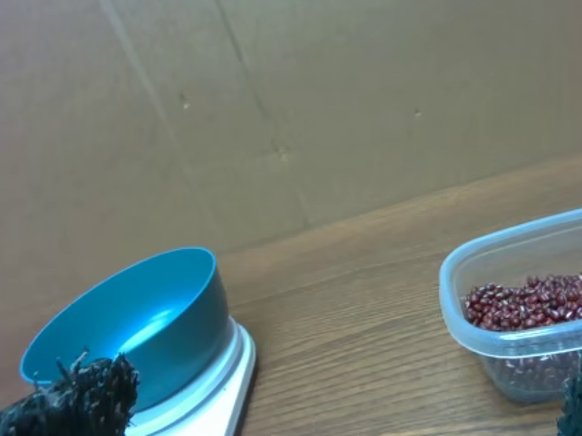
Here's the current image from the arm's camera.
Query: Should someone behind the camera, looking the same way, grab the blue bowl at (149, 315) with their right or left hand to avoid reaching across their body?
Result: left
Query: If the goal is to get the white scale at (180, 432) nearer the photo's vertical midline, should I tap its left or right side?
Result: left
